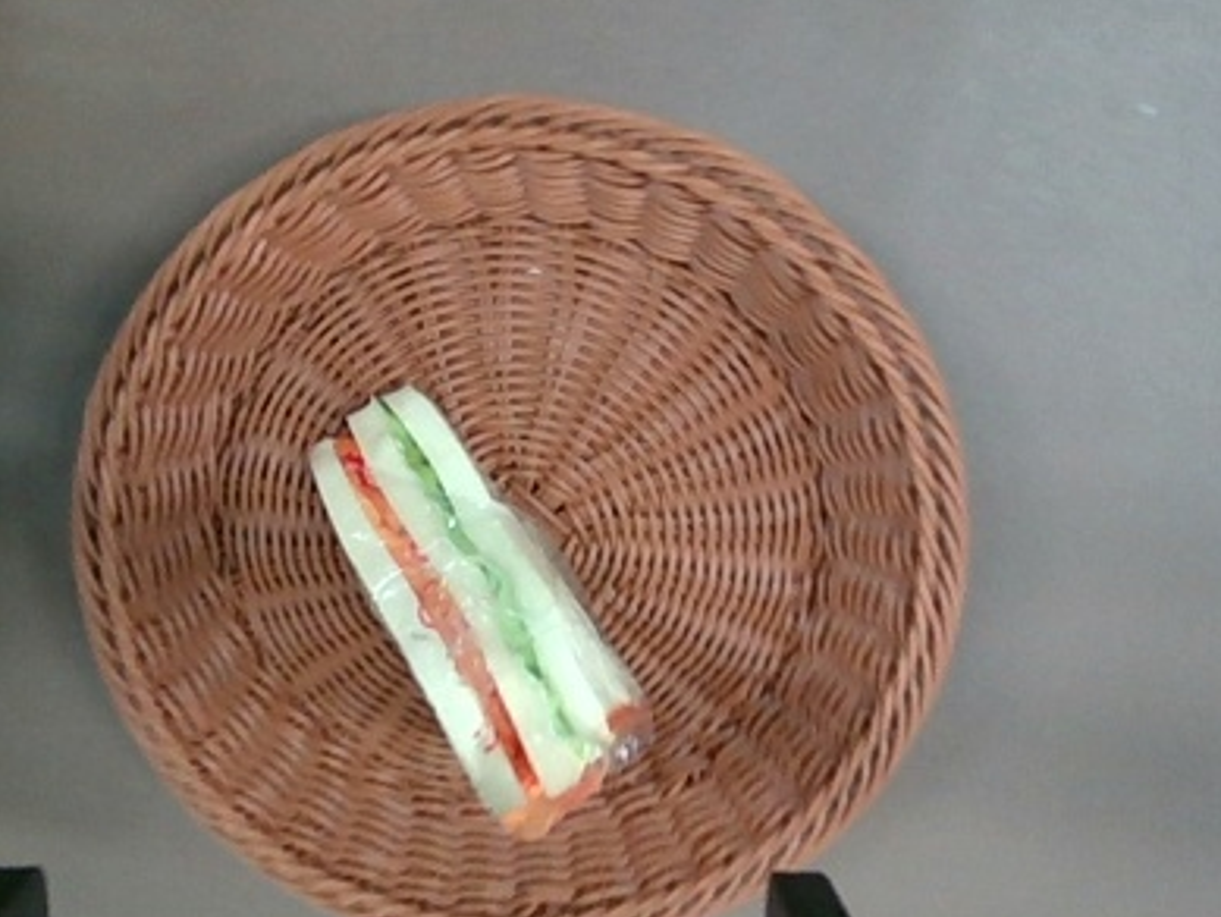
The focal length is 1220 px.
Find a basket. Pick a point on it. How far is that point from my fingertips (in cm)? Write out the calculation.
Where the fingertips would meet: pixel (417, 887), depth ≈ 16.3 cm
Basket: pixel (779, 359), depth ≈ 42.0 cm
Forward = object depth - fingertip depth = 42.0 - 16.3 = 25.7 cm
Right of the fingertips ≈ 10.6 cm
Down from the fingertips ≈ -10.0 cm
Straight-line distance = √(forward² + right² + down²) = √(25.7² + 10.6² + (-10.0)²) = 29.5 cm
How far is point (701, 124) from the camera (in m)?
0.412
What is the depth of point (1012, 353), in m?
0.427
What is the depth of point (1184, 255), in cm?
41.6
